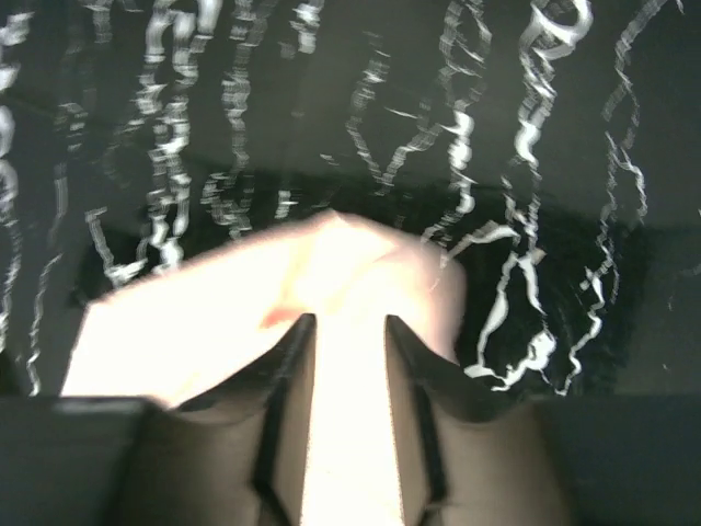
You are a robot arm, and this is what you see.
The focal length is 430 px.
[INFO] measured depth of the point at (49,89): 27.9cm
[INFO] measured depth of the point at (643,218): 20.8cm
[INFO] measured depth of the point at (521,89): 21.8cm
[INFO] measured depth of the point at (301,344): 11.2cm
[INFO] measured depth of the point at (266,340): 25.0cm
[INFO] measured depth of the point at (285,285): 24.4cm
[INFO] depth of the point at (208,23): 25.3cm
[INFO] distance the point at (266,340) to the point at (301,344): 14.4cm
